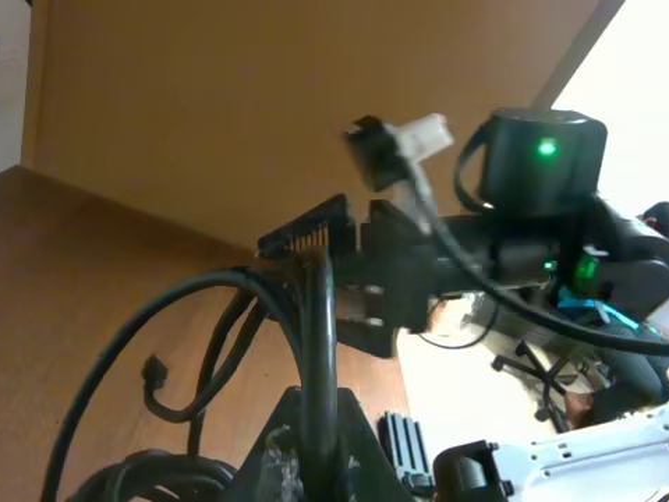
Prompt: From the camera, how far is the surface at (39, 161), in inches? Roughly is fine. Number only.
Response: 35

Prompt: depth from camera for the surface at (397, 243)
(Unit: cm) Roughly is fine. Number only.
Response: 27

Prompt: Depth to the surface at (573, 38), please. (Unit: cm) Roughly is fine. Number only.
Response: 74

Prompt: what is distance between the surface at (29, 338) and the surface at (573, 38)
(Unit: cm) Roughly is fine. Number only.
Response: 92

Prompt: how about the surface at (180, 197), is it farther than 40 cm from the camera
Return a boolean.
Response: true

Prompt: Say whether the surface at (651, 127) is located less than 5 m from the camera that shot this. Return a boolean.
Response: true

